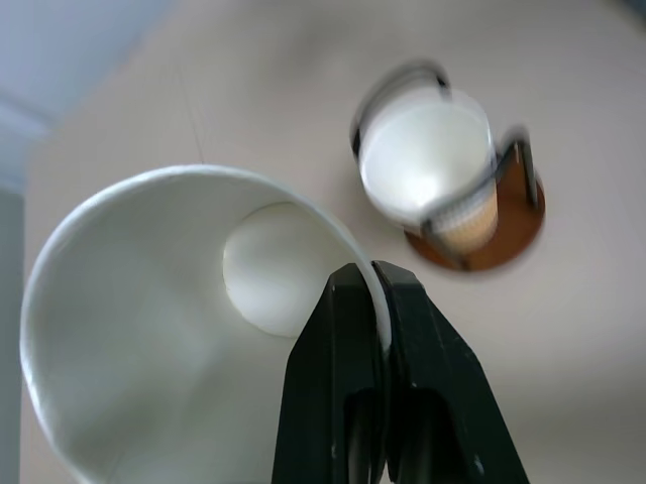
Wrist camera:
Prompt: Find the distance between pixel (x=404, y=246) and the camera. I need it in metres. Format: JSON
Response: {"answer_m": 0.327}

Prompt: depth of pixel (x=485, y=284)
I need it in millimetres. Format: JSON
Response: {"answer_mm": 294}

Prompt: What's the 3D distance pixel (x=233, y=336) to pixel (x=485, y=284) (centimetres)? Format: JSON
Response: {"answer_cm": 22.1}

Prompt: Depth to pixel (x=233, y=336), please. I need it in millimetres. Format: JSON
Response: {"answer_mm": 132}

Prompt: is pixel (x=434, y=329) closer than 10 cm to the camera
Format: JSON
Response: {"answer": true}

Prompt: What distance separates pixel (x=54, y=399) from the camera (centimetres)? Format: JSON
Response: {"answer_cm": 7.0}

